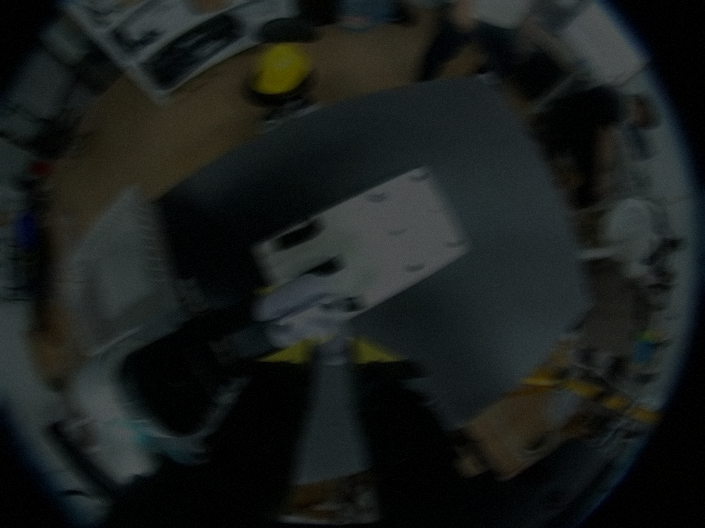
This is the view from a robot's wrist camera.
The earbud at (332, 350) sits 0.110 m from the camera.
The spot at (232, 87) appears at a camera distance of 1.171 m.
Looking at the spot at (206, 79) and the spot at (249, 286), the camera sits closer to the spot at (249, 286).
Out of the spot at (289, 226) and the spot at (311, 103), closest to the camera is the spot at (289, 226).
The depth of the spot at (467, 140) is 0.371 m.
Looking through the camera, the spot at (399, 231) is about 0.344 m away.
